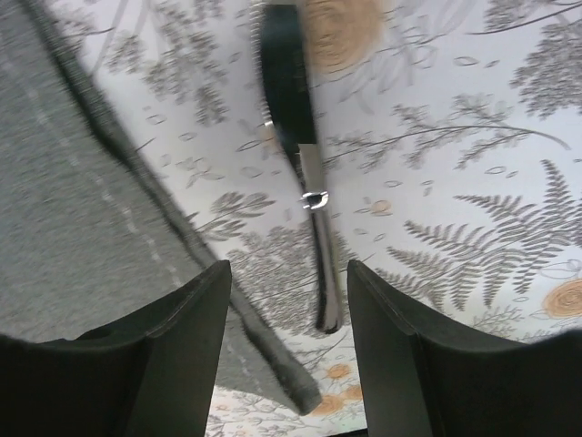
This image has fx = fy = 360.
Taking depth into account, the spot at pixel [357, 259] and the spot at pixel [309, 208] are 48 mm apart.
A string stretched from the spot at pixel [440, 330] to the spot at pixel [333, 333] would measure 186 mm.
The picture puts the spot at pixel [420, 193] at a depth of 186 mm.
